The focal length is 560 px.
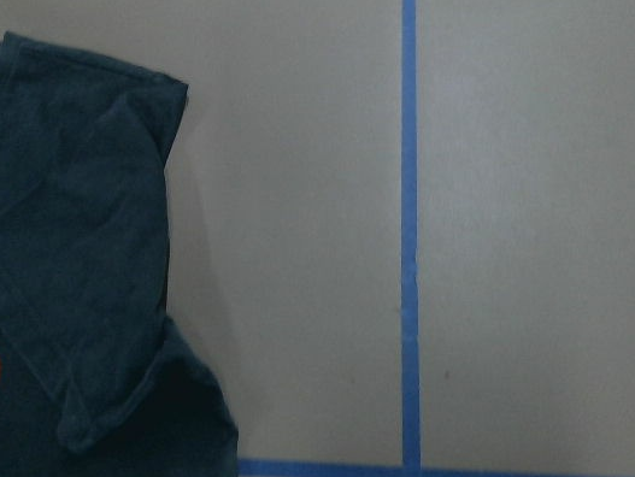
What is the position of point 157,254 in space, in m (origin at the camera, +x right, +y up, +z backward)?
(-0.106, -0.011, -0.365)

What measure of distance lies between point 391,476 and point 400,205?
167mm

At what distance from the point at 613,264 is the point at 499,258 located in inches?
2.59

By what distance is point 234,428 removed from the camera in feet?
1.067

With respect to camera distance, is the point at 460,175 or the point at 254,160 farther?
the point at 254,160

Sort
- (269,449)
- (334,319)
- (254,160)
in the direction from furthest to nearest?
(254,160) → (334,319) → (269,449)

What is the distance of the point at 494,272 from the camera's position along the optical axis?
346 millimetres

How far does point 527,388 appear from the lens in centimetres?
31.7

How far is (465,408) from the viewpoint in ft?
1.040

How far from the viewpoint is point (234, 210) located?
385 mm

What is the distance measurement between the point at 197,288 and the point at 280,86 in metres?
0.165

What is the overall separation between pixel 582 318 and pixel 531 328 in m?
0.029

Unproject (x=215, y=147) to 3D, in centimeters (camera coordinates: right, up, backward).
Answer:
(-7.5, 6.6, -40.7)

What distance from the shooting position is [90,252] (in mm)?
382

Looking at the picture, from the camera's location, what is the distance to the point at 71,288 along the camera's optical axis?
37.3 cm

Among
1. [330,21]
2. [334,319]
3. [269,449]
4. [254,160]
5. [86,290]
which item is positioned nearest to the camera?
[269,449]

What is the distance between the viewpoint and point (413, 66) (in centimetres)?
41.1

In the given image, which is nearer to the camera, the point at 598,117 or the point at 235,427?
the point at 235,427

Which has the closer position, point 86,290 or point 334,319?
point 334,319

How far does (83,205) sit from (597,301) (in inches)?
13.55

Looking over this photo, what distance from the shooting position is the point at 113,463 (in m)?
0.325

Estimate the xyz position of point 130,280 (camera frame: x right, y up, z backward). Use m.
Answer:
(-0.123, -0.027, -0.363)

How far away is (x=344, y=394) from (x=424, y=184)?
14.7 cm
